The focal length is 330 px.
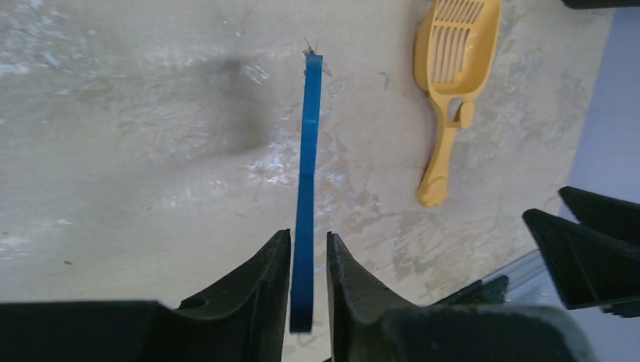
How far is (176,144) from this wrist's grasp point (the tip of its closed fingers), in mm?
150

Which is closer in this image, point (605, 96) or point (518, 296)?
point (605, 96)

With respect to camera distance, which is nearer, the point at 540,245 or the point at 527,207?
the point at 540,245

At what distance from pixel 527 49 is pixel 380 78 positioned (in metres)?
0.256

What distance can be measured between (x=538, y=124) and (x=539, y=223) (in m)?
0.304

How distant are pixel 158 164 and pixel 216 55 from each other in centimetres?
9.2

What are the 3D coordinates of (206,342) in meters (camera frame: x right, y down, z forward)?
(-0.017, 0.022, 0.045)

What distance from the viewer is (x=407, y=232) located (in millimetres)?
415

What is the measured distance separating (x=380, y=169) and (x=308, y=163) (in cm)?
22.0

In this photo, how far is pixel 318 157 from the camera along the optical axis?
1.018ft

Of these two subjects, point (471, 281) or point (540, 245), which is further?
point (471, 281)

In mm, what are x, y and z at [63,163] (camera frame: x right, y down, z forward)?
(-172, -13, 210)

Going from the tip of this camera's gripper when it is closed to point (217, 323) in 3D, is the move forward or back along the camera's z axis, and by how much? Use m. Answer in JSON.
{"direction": "back", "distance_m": 0.108}

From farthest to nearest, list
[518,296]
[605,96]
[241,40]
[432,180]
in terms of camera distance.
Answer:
1. [518,296]
2. [605,96]
3. [432,180]
4. [241,40]

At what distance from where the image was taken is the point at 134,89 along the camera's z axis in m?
0.218

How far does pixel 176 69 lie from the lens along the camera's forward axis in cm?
22.7

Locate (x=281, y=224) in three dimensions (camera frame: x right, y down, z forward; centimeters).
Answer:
(-4.2, 3.9, 31.3)

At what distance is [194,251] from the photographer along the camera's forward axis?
0.902 ft

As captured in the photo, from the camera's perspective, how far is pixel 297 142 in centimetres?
29.4

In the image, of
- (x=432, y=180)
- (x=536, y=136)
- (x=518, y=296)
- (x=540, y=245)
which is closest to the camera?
(x=540, y=245)

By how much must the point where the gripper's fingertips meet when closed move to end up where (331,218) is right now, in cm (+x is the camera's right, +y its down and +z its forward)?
(1.5, 1.2, 19.4)

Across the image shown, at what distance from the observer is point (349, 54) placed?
11.58 inches

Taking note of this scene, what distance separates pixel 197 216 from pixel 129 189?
54 mm

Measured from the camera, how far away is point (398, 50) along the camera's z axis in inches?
12.65

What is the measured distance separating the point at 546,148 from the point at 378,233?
0.361 m

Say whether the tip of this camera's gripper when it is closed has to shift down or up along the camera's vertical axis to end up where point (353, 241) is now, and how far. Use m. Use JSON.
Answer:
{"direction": "down", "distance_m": 0.042}

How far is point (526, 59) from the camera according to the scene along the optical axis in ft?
1.425
